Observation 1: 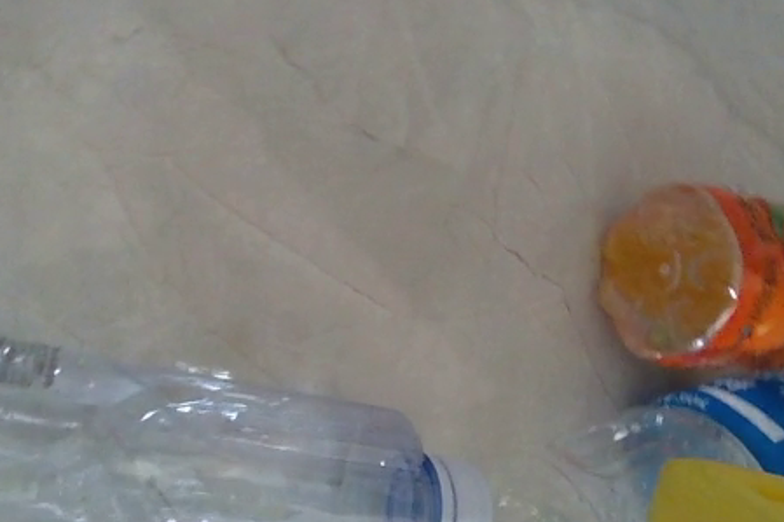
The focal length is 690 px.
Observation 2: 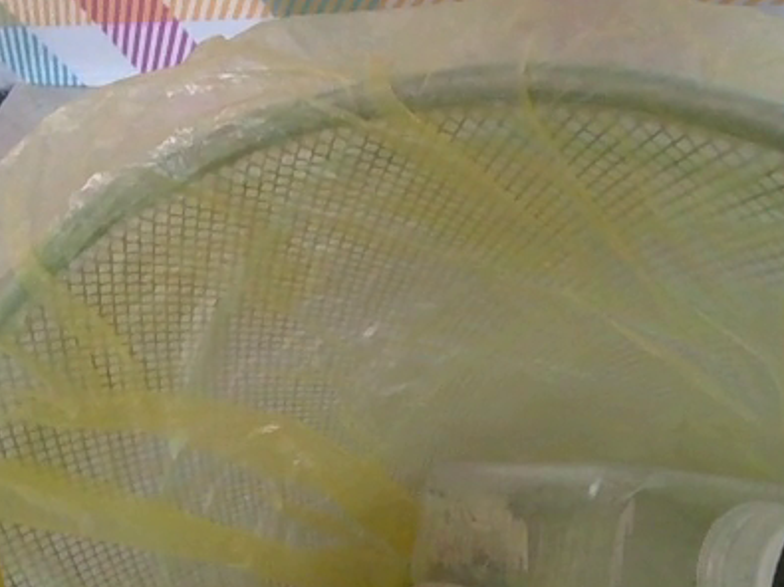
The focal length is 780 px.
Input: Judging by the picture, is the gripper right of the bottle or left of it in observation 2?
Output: left
